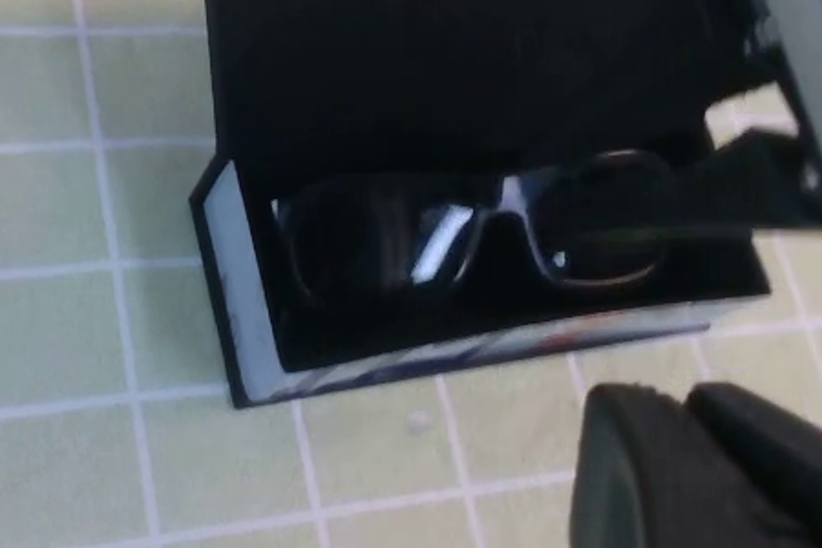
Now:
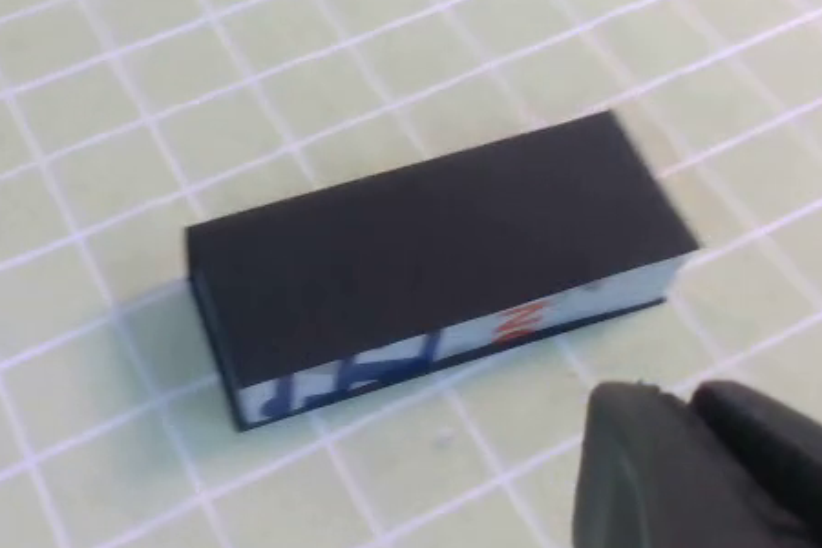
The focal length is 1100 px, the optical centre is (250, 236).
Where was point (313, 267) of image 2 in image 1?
[359, 188]
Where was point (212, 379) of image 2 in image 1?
[188, 265]
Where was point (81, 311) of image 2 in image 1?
[61, 128]
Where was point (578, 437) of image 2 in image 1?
[558, 472]
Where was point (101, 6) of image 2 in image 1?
out of view
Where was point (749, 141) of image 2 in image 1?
out of view
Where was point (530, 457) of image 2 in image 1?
[502, 476]
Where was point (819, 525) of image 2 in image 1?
on the gripper
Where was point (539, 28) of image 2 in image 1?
out of view
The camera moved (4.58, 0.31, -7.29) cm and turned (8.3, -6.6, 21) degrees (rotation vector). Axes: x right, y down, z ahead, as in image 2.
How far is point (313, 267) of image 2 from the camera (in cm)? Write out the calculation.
In image 1: (359, 188)
Lens distortion: small
With the camera's turn undone = (359, 188) rotated by (-8.3, 6.6, -21) degrees = (491, 285)
Disparity in x = 491 − 313 = 178 px
Pixels from centre = 491 − 250 = 241 px
Depth = (focal length × move right − pixels from centre × move ahead) ÷ disparity = (1100 × 4.58 − 241 × (-7.29)) ÷ 178 = (5038 − (-1756.89)) ÷ 178 = 6794.89 ÷ 178 = 38.2 cm
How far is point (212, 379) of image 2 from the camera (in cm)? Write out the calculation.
In image 1: (188, 265)
Lens distortion: small
With the camera's turn undone = (188, 265) rotated by (-8.3, 6.6, -21) degrees = (356, 420)
Disparity in x = 356 − 212 = 144 px
Pixels from centre = 356 − 250 = 106 px
Depth = (focal length × move right − pixels from centre × move ahead) ÷ disparity = (1100 × 4.58 − 106 × (-7.29)) ÷ 144 = (5038 − (-772.74)) ÷ 144 = 5810.74 ÷ 144 = 40.4 cm
